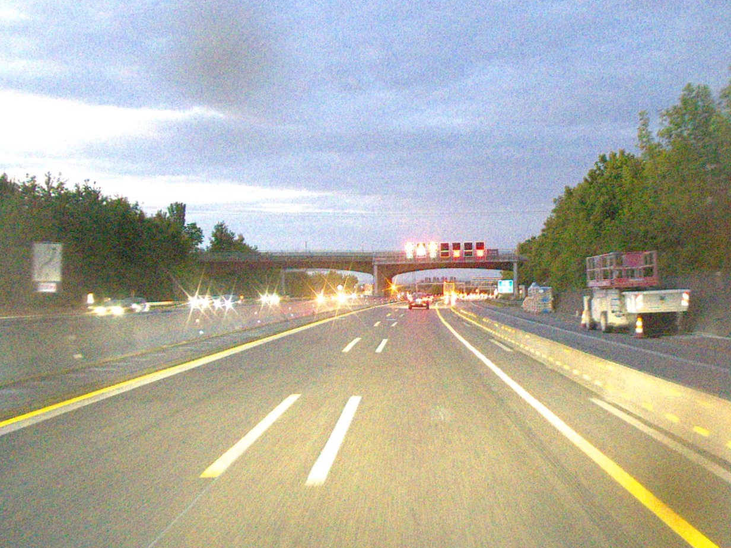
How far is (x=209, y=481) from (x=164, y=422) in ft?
12.1

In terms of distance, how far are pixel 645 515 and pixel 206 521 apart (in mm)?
3029

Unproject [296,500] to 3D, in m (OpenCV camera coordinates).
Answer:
(-0.50, 1.60, 7.11)

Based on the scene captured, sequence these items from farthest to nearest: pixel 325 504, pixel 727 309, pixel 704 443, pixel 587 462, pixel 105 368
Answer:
pixel 727 309 > pixel 105 368 > pixel 704 443 > pixel 587 462 > pixel 325 504

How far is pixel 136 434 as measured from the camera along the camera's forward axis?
34.0ft

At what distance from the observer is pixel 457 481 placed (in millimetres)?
7814

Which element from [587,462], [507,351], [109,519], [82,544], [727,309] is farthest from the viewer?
[727,309]

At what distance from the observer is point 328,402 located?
13.3 m

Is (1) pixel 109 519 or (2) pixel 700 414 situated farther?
(2) pixel 700 414

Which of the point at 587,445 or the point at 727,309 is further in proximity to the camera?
the point at 727,309

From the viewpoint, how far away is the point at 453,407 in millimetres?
12836

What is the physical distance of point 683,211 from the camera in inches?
1608

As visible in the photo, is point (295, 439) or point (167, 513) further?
point (295, 439)

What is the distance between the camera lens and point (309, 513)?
667cm

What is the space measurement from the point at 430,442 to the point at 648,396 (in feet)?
10.9

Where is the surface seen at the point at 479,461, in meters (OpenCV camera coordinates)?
(1.05, 1.64, 8.72)

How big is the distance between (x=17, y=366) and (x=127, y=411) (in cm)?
396

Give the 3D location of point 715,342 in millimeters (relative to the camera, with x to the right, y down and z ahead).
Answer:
(10315, 1926, 27605)

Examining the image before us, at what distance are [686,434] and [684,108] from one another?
140 feet

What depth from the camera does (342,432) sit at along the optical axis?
34.9ft

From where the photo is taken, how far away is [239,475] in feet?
26.6

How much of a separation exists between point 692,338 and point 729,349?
436 cm

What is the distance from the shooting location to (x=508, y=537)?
6002 mm
